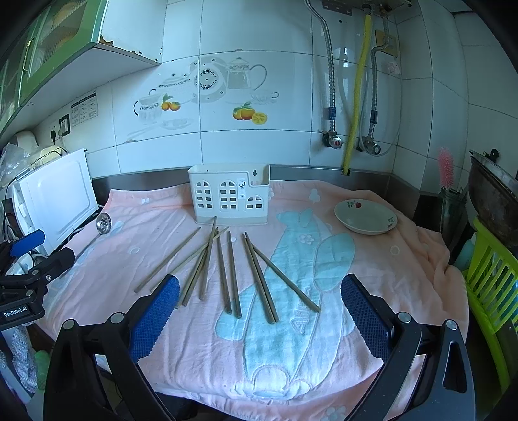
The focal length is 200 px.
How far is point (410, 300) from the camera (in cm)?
26.3
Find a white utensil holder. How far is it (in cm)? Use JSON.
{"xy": [229, 192], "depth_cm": 46.1}
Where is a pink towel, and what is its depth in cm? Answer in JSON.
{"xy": [308, 366], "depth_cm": 20.4}
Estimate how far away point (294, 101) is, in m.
0.49
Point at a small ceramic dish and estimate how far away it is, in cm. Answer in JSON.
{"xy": [364, 217], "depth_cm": 52.0}
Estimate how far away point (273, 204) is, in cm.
60.5
